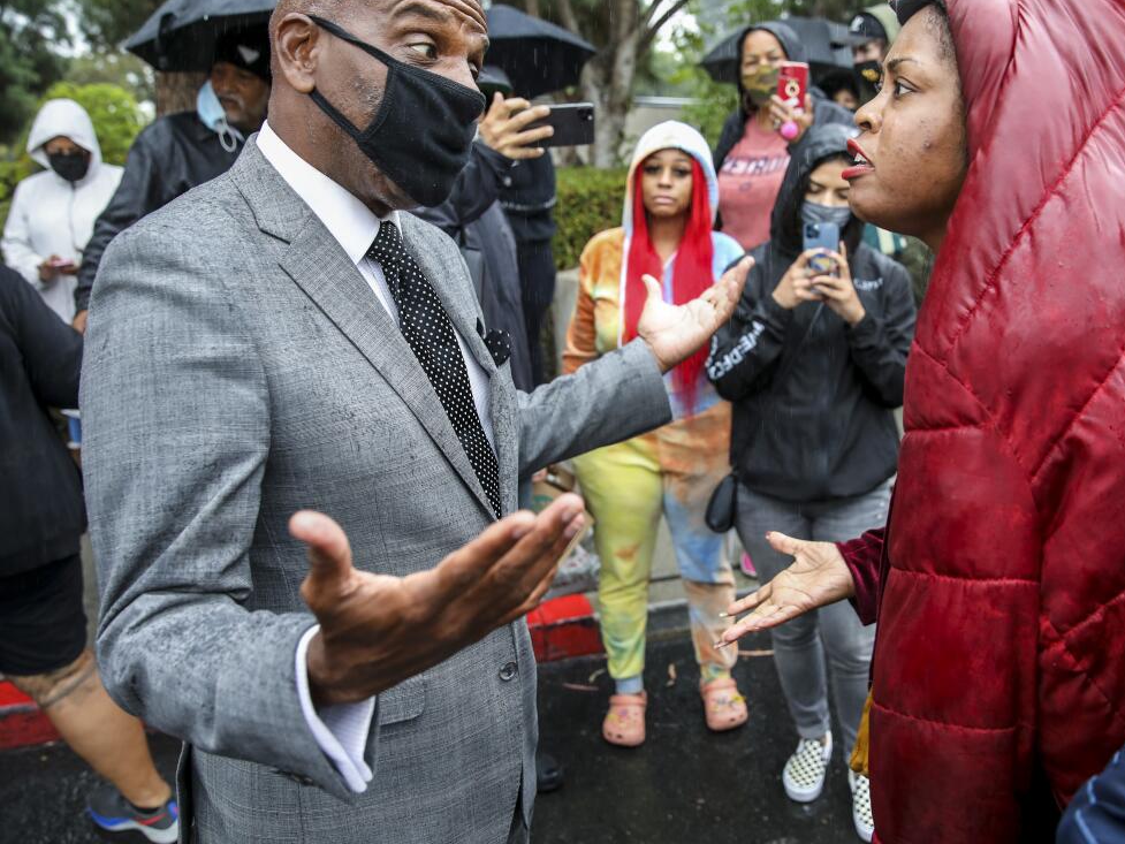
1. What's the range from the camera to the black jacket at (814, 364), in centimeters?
Its depth is about 308.1 cm.
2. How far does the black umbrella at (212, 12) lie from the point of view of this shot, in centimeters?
Around 319.1 cm.
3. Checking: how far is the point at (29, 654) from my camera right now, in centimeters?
The point at (29, 654) sits about 283.4 cm away.
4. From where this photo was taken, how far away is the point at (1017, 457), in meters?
About 1.591 m.
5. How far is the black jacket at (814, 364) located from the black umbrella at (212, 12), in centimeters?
They're about 164.3 cm apart.
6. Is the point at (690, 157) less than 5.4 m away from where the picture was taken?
yes
